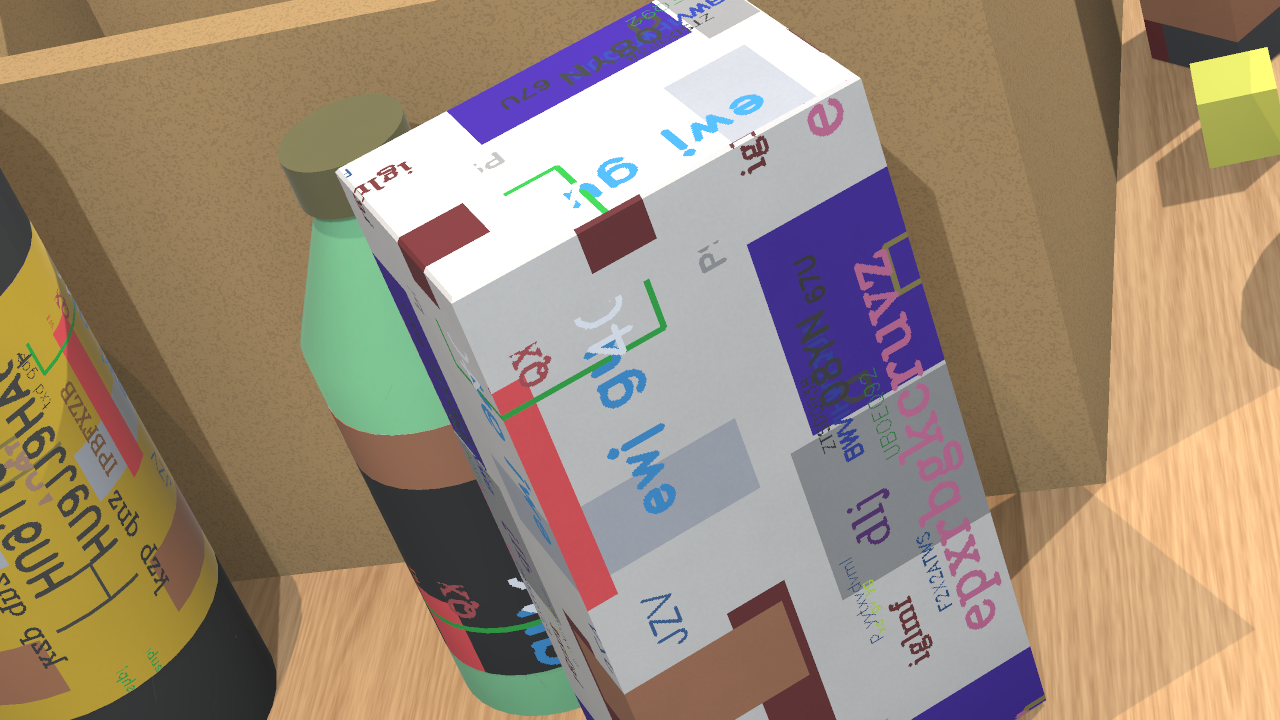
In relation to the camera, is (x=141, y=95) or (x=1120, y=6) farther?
(x=1120, y=6)

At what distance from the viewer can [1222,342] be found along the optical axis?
0.650 meters

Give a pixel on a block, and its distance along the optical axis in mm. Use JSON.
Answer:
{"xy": [1237, 107], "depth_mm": 698}

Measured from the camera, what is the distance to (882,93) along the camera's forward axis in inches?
21.96

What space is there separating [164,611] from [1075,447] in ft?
0.761

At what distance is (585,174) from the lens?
1.543ft

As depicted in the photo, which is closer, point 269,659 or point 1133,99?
point 269,659

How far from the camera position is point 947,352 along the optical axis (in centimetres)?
60.3

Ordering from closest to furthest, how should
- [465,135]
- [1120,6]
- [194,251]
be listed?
[465,135] → [194,251] → [1120,6]

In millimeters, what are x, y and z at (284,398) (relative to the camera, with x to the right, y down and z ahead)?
(-95, 10, 651)

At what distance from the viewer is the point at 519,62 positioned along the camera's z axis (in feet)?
1.867

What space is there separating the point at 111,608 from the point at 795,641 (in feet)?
0.586

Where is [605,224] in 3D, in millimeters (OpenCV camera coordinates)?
(-6, -25, 458)

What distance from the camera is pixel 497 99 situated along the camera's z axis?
504mm

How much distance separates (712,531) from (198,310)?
19.2cm

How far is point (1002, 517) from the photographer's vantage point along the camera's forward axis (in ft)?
2.044

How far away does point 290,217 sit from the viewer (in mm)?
611

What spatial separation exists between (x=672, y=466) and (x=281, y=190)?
163 mm
